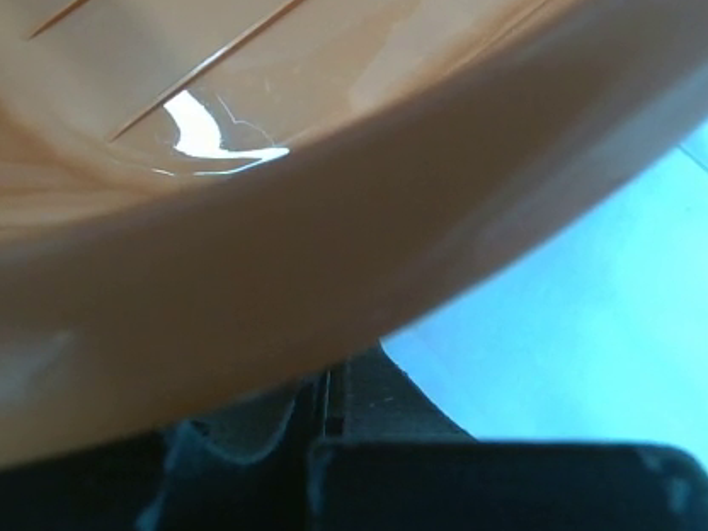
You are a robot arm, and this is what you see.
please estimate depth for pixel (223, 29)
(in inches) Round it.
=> roughly 7 inches
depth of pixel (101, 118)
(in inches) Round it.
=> roughly 7 inches
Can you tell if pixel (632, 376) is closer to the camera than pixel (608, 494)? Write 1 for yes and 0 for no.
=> 0
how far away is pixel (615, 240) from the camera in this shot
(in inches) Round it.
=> roughly 8 inches
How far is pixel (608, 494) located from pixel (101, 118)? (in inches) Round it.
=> roughly 7 inches
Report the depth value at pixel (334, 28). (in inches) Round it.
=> roughly 7 inches
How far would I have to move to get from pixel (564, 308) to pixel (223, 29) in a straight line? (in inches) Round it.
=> roughly 5 inches
